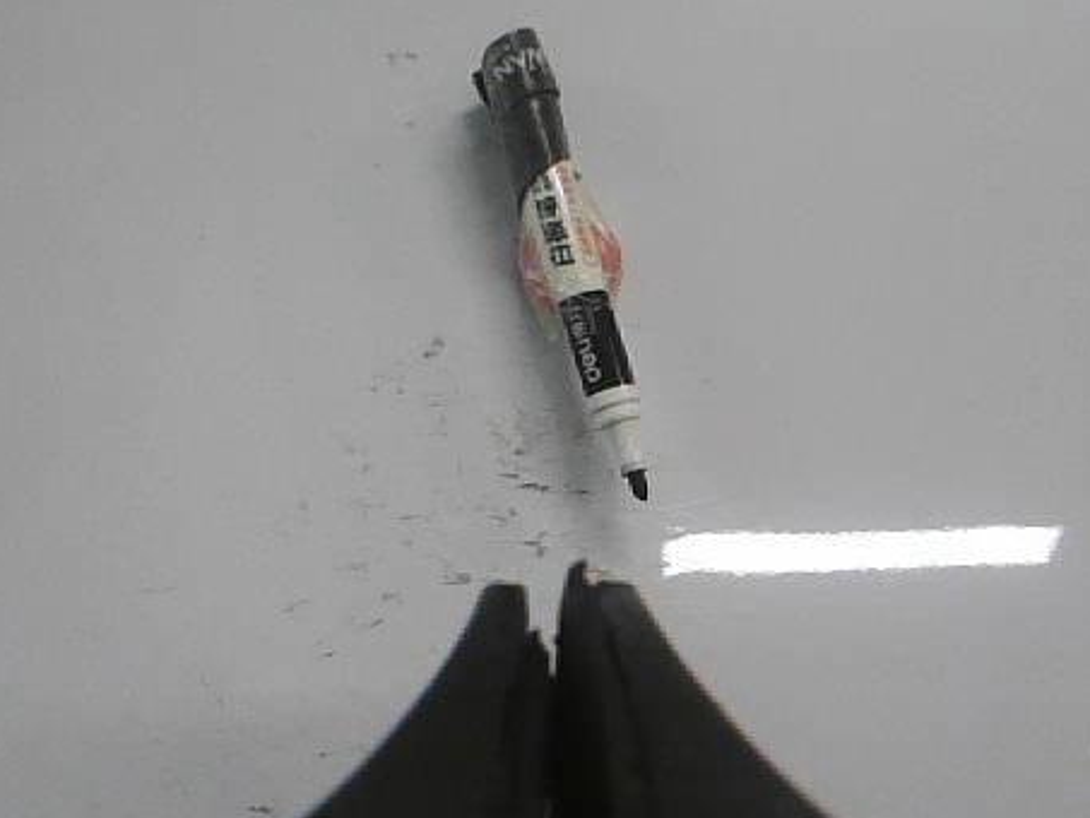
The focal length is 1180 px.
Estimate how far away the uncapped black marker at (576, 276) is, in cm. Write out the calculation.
Actual span ≈ 11.9 cm
Edge pixels: (489, 47), (637, 437)
Span in pixels = sqrt((637 - 489)^2 + (437 - 47)^2) = 417 px
Distance = focal length * actual span / span in pixels = 1180 * 11.9 / 417 = 33.7 cm
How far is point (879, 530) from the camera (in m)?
0.33
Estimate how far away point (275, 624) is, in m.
0.33
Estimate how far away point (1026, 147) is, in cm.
35.3
